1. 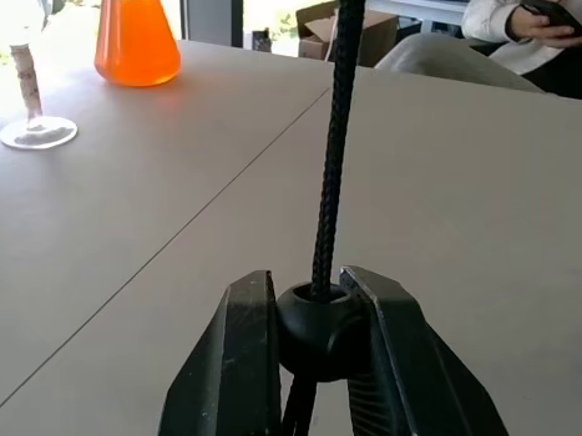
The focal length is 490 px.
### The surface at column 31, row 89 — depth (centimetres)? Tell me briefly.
Close to 40.0cm.

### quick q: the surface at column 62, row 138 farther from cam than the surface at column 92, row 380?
Yes

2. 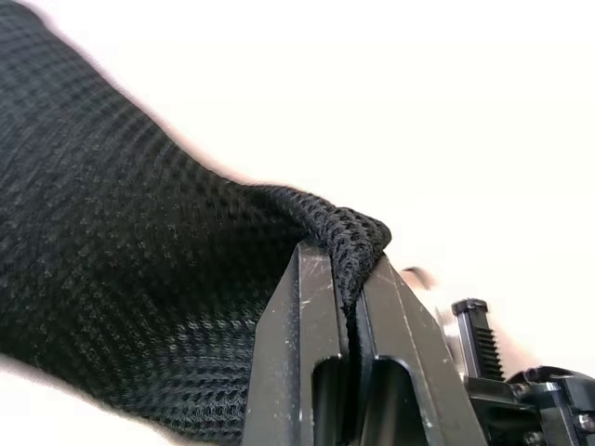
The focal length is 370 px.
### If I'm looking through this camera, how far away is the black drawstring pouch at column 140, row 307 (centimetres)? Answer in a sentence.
Its depth is about 8.6cm.

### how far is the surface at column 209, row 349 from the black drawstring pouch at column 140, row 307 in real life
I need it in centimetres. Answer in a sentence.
It's about 2.0cm.

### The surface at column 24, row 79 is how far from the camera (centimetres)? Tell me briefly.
8.2cm, roughly.

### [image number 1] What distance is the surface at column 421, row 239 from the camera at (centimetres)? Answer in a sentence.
It's about 31.7cm away.

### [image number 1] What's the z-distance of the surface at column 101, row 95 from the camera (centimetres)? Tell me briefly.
51.1cm.

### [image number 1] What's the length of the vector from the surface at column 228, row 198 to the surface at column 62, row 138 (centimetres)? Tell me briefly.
Around 17.6cm.

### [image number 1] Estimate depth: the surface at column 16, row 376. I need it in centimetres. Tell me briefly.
Approximately 20.6cm.

